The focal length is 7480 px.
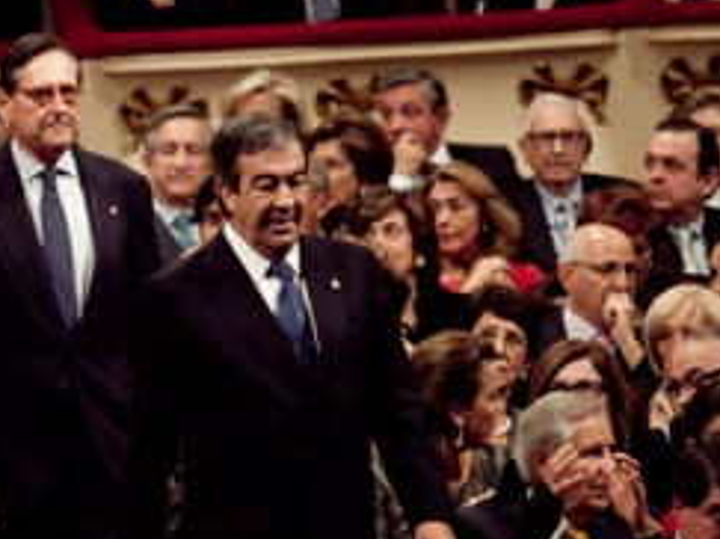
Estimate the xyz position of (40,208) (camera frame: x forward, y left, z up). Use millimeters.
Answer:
(15903, 681, 129)

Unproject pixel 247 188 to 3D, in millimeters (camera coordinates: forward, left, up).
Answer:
(14396, 217, 157)

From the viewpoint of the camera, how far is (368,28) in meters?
22.1

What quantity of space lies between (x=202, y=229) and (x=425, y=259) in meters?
0.61

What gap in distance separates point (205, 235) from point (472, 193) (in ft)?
4.38

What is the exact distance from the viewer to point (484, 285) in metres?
18.2

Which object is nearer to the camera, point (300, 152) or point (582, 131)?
point (300, 152)

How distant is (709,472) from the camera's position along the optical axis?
14.8m

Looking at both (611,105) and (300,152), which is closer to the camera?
(300,152)

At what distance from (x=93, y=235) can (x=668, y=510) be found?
4.46 ft

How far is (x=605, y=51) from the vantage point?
22.2 metres

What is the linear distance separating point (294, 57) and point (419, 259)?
400cm

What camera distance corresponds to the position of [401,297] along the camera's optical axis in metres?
17.7

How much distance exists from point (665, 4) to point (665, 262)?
2.94m

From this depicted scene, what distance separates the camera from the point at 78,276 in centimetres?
1590

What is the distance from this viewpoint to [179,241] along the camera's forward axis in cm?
1860

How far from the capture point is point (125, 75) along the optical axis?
22.0m

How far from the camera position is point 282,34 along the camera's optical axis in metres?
22.0

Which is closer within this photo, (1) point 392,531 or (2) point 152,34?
(1) point 392,531

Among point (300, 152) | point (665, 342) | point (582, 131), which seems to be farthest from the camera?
point (582, 131)

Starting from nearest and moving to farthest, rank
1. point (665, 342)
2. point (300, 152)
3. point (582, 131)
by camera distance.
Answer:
point (300, 152) → point (665, 342) → point (582, 131)

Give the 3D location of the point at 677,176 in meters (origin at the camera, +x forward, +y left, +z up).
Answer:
(19.45, -0.82, 0.24)

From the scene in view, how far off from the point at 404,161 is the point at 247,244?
5.73m
